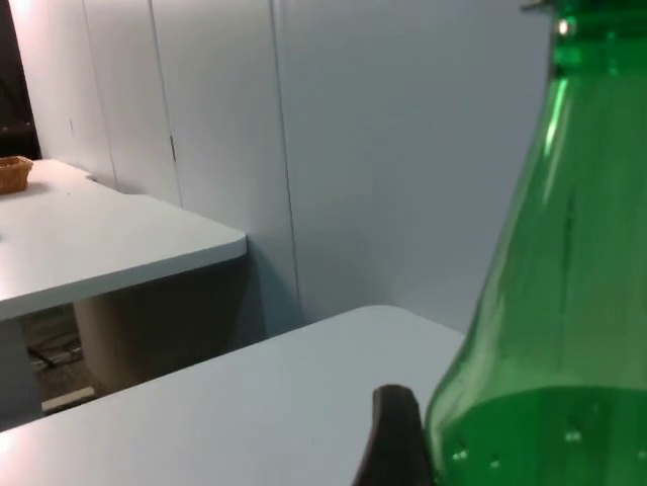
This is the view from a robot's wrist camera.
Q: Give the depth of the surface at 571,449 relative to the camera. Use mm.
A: 103
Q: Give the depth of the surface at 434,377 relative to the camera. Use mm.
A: 492
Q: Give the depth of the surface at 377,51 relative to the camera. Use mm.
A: 551
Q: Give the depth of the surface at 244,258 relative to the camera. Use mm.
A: 886
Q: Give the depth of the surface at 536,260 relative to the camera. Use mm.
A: 105
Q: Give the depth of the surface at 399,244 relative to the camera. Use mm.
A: 593
